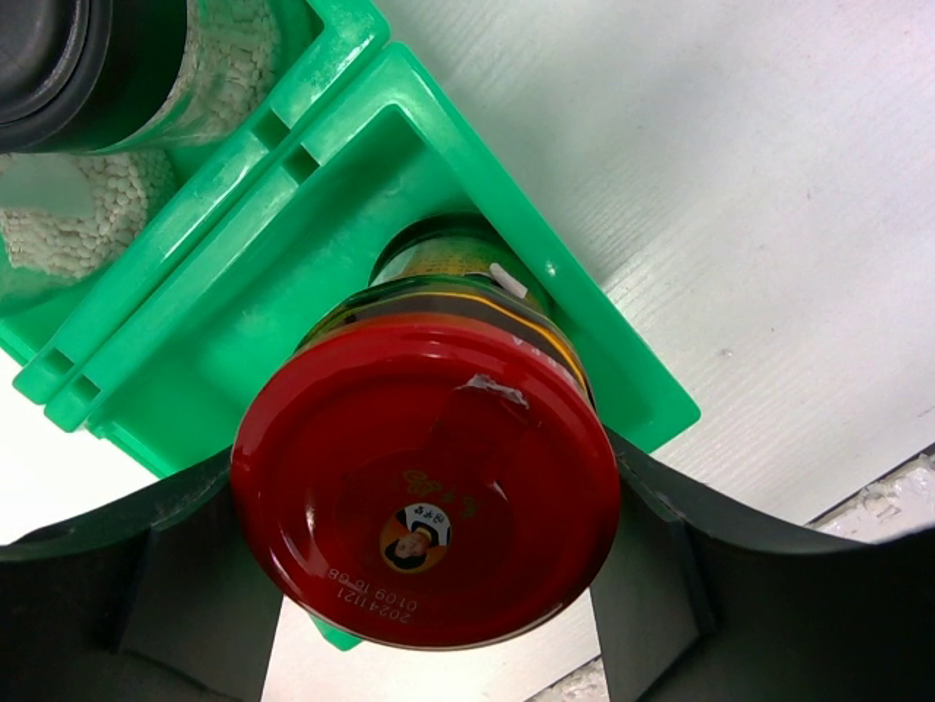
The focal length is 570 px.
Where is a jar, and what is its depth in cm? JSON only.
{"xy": [424, 468], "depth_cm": 9.1}
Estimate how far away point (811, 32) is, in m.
0.18
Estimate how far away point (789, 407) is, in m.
0.23
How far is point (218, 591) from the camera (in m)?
0.10
